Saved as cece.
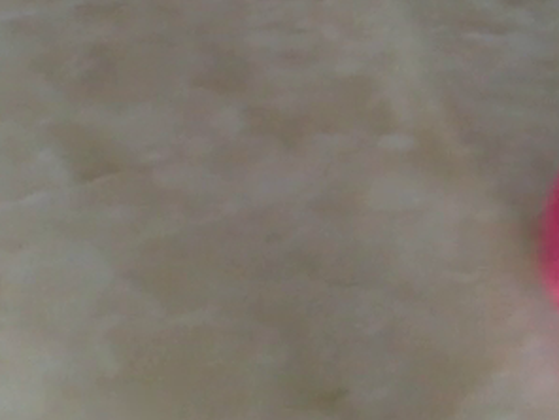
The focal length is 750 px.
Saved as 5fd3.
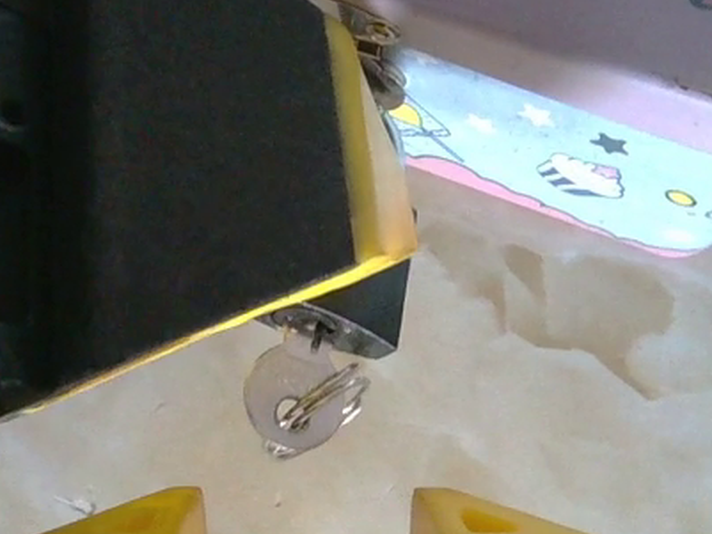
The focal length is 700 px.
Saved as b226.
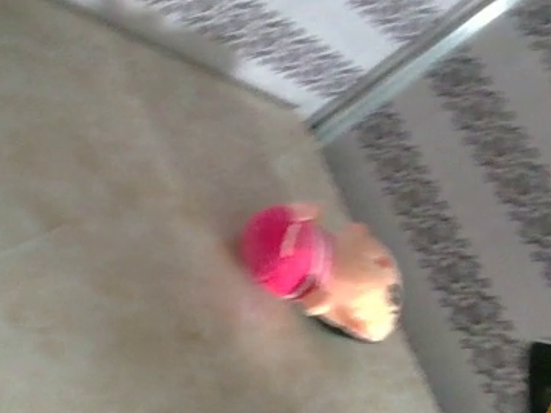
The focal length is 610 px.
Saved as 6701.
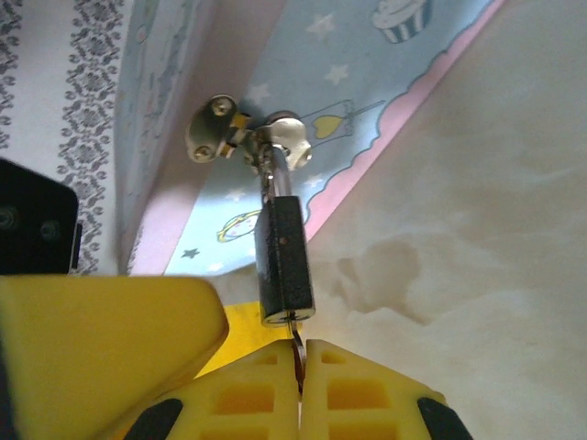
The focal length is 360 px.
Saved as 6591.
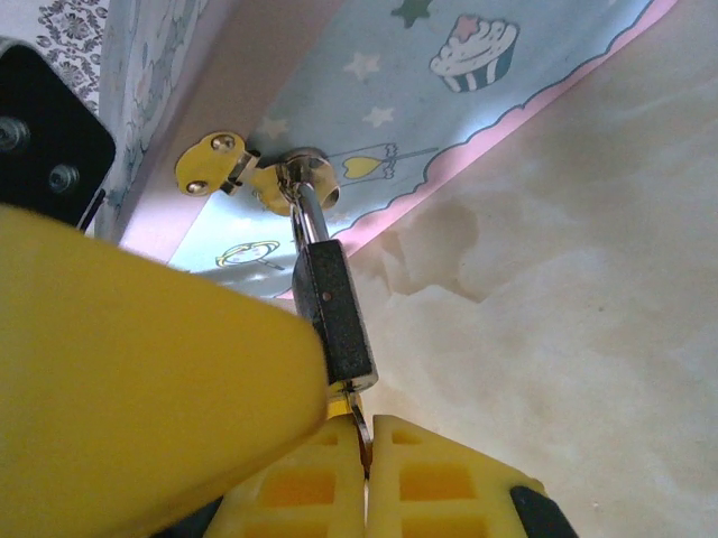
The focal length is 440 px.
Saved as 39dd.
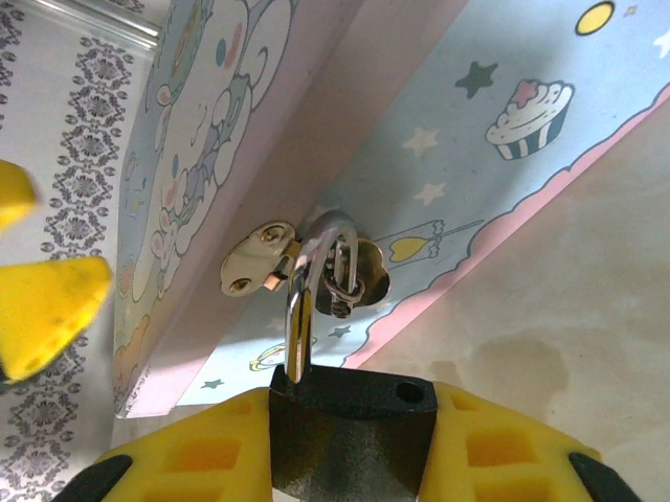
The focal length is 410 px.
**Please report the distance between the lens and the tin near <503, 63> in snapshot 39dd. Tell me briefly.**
Somewhere near 2.8 in.

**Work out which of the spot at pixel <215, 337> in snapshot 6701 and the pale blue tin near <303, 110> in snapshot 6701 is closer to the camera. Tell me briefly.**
The spot at pixel <215, 337> in snapshot 6701.

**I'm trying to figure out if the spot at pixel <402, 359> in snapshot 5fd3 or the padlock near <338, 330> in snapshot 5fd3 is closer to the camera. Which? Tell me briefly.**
It looks like the padlock near <338, 330> in snapshot 5fd3 is nearer.

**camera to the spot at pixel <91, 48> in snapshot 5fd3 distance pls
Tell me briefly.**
The camera is 2.7 in from the spot at pixel <91, 48> in snapshot 5fd3.

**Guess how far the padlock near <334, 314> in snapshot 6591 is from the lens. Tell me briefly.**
I'd say 3.4 in.

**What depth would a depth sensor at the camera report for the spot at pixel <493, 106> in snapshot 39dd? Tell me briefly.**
Estimated at 3.0 in.

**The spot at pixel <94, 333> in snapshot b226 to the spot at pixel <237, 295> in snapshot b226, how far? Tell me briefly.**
It comes to 6.8 in.

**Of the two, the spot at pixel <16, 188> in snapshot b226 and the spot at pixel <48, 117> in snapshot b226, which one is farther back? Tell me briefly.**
It's the spot at pixel <48, 117> in snapshot b226.

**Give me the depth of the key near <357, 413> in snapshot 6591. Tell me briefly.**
3.5 in.

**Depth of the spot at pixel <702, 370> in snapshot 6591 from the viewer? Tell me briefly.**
Roughly 3.0 in.

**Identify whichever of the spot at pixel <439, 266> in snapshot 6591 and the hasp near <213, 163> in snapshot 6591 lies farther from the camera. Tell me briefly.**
It would be the spot at pixel <439, 266> in snapshot 6591.

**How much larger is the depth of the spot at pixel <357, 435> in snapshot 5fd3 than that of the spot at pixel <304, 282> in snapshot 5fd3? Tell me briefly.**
Around 3.4 in, I think.

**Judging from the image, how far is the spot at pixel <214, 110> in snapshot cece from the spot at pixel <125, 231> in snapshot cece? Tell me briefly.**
I get 3.1 in.

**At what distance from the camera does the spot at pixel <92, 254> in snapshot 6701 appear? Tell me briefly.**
That's 23.2 in.

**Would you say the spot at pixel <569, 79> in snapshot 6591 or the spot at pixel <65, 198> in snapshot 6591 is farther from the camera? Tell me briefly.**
That's the spot at pixel <65, 198> in snapshot 6591.

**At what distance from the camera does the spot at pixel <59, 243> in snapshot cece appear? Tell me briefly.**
The camera is 12.2 in from the spot at pixel <59, 243> in snapshot cece.

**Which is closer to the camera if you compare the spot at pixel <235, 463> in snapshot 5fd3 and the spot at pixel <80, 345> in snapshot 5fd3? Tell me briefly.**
It looks like the spot at pixel <80, 345> in snapshot 5fd3 is nearer.

